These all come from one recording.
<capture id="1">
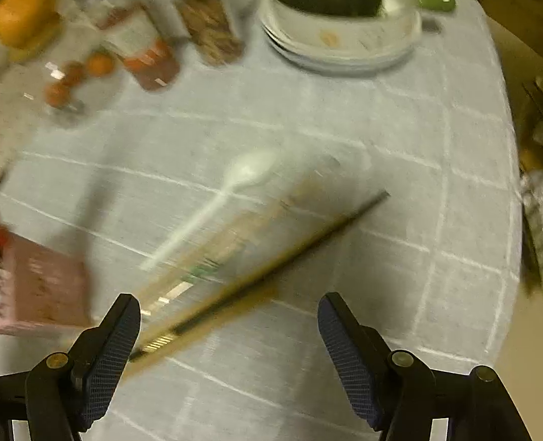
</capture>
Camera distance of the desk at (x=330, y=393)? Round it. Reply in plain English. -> The depth of the desk at (x=330, y=393) is 20 centimeters.
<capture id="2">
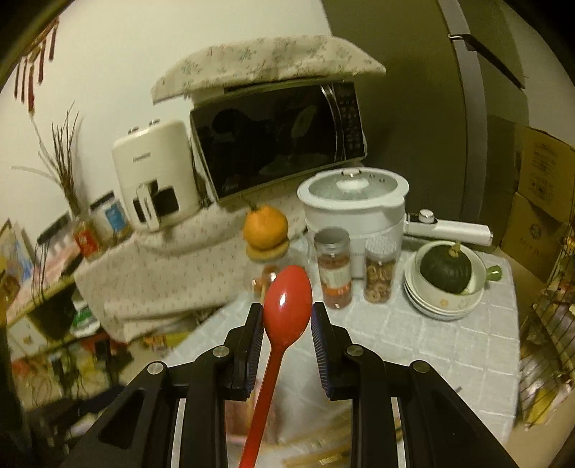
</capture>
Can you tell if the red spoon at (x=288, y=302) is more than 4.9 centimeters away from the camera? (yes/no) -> Yes
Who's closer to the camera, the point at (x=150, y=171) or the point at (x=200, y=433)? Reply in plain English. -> Out of the point at (x=150, y=171) and the point at (x=200, y=433), closest to the camera is the point at (x=200, y=433).
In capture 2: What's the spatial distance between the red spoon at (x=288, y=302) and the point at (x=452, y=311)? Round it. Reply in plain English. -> A string stretched from the red spoon at (x=288, y=302) to the point at (x=452, y=311) would measure 33 centimeters.
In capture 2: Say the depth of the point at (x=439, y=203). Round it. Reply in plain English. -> The distance between the lens and the point at (x=439, y=203) is 58 centimeters.
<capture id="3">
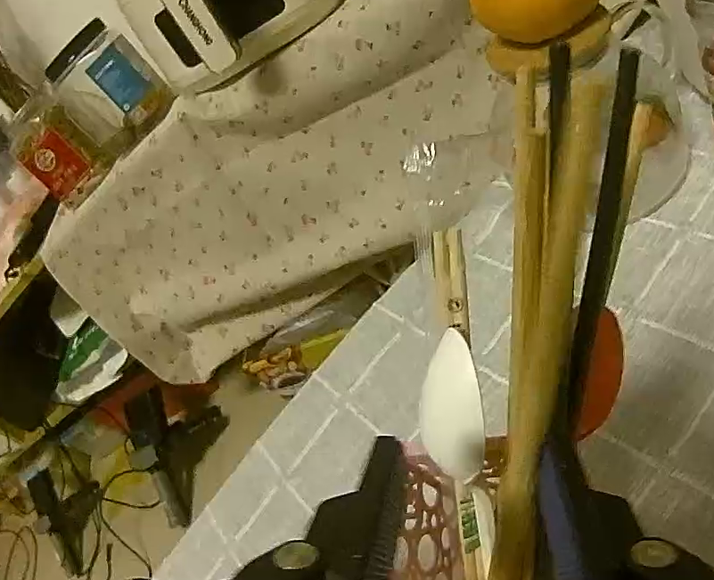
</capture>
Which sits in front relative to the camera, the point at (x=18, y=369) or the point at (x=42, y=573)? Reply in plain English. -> In the comparison between the point at (x=18, y=369) and the point at (x=42, y=573), the closer to the camera is the point at (x=18, y=369).
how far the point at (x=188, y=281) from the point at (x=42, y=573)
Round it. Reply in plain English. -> The point at (x=188, y=281) and the point at (x=42, y=573) are 95 centimeters apart.
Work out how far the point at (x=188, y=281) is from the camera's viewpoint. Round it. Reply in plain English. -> The z-distance from the camera to the point at (x=188, y=281) is 69 centimeters.
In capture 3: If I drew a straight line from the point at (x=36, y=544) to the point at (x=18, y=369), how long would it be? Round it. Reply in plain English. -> The Euclidean distance from the point at (x=36, y=544) to the point at (x=18, y=369) measures 59 centimeters.
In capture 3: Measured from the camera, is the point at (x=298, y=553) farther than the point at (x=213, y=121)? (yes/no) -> No
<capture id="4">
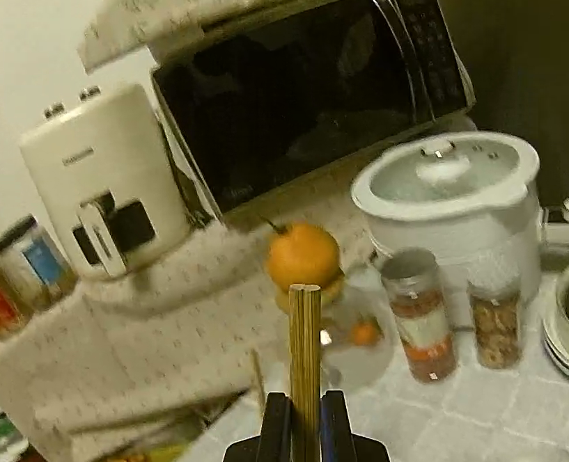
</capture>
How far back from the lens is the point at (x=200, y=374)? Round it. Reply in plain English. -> The range from the camera to the point at (x=200, y=374) is 71 centimeters.
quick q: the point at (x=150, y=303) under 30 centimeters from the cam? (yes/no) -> No
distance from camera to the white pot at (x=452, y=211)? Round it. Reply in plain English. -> As far as I can tell, the white pot at (x=452, y=211) is 40 centimeters from the camera.
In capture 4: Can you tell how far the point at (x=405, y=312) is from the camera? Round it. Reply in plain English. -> The estimated depth of the point at (x=405, y=312) from the camera is 41 centimeters.
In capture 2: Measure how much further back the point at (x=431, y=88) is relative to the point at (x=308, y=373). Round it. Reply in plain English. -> Measured from the camera, the point at (x=431, y=88) sits behind the point at (x=308, y=373) by 9 centimeters.
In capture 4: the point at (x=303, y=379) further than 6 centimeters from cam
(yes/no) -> Yes
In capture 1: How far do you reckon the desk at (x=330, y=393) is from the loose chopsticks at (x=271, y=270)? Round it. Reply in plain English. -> The segment joining the desk at (x=330, y=393) and the loose chopsticks at (x=271, y=270) has a length of 10 centimeters.
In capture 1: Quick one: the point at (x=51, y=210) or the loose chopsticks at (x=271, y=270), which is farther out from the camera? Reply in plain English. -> Between the loose chopsticks at (x=271, y=270) and the point at (x=51, y=210), the object deeper in the scene is the point at (x=51, y=210).
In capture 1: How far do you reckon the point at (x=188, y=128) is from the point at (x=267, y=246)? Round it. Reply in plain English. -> The distance of the point at (x=188, y=128) from the point at (x=267, y=246) is about 14 centimeters.
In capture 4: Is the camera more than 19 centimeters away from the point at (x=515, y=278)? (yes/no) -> Yes
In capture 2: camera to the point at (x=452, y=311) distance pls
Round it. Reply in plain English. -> The distance from the camera to the point at (x=452, y=311) comes out to 28 centimeters.
